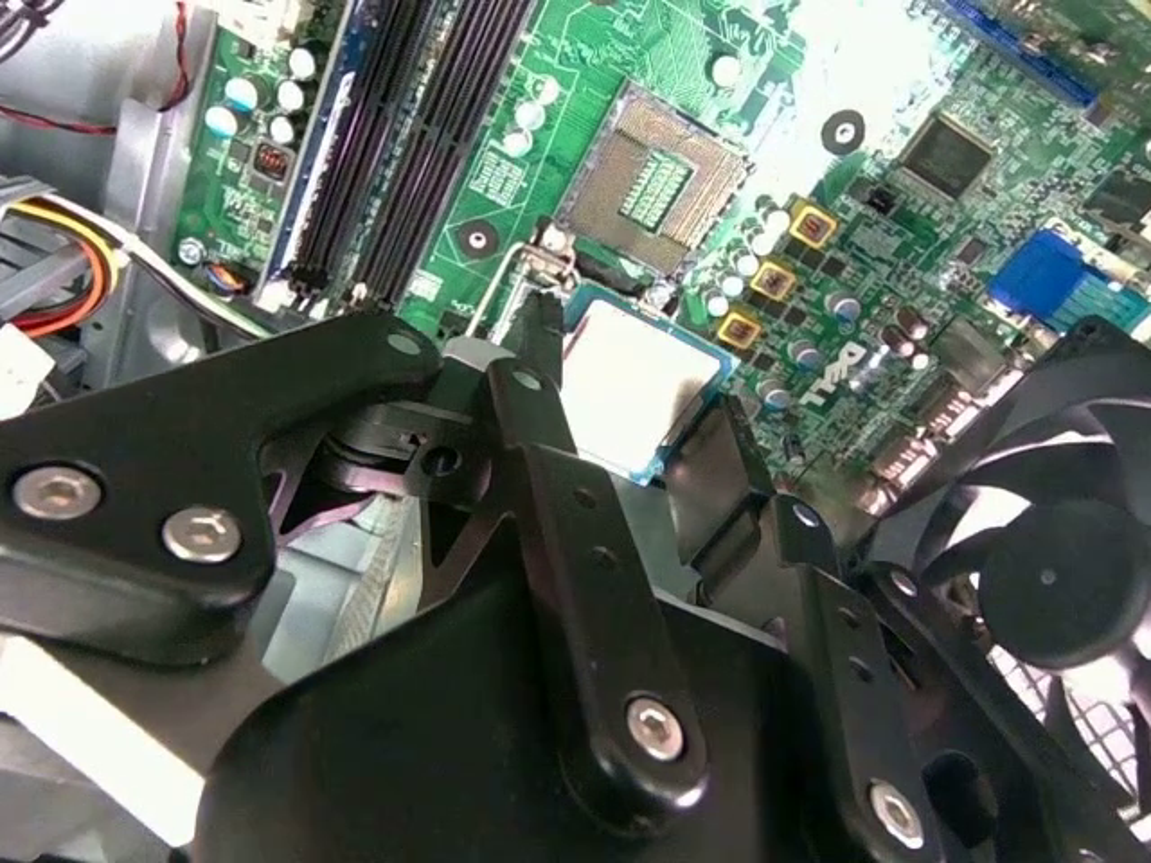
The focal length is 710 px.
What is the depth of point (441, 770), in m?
0.058
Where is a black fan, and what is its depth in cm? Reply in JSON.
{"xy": [1061, 576], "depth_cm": 14.8}
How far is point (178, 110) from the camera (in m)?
0.198
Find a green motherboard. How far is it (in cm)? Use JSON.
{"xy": [612, 54], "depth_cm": 18.3}
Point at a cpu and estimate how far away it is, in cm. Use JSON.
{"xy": [639, 382], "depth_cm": 15.0}
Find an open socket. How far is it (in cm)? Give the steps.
Position in the image: (657, 180)
Endpoints: (614, 250), (692, 121)
Apparent span = sqrt((692 - 614)**2 + (250 - 121)**2) = 151 px
Real span ~ 4.1 cm
Depth = focal length * real span / apparent span = 710 * 4.1 / 151 = 19.3 cm
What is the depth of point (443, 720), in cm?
6.2
